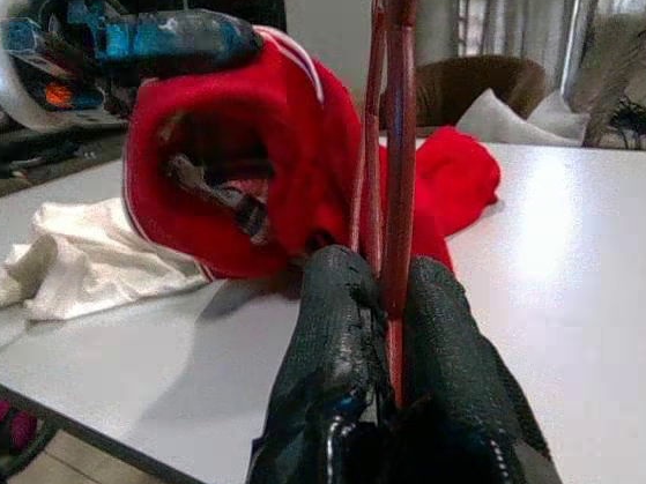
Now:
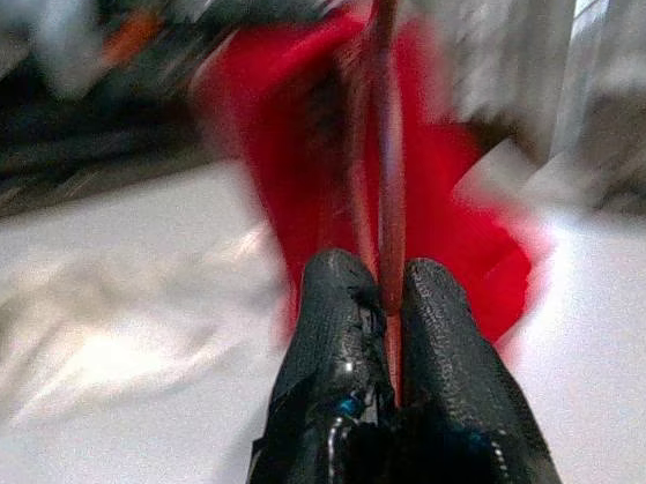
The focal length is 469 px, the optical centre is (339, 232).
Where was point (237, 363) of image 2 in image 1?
hidden
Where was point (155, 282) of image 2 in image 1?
hidden
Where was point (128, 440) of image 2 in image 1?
[149, 334]
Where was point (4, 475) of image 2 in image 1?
[57, 359]
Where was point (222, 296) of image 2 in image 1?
hidden
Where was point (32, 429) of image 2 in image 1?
[74, 330]
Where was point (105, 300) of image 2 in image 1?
[121, 234]
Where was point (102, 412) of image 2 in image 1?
[126, 317]
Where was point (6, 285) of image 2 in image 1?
[38, 225]
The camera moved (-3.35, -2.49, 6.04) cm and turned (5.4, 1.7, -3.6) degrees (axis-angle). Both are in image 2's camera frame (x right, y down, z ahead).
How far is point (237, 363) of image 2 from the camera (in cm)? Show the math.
In image 1: hidden, so can't triangulate
Depth ≈ 35.5 cm
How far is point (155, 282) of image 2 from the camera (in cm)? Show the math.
In image 1: hidden, so can't triangulate
Depth ≈ 38.3 cm
